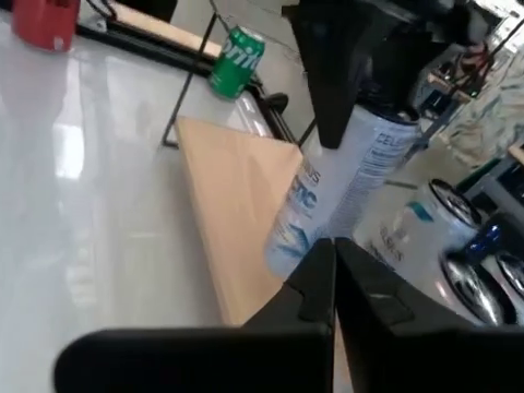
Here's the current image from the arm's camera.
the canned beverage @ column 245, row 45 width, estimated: 2.3 inches
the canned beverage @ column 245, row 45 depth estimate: 23.1 inches
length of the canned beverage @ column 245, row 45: 4.7 inches
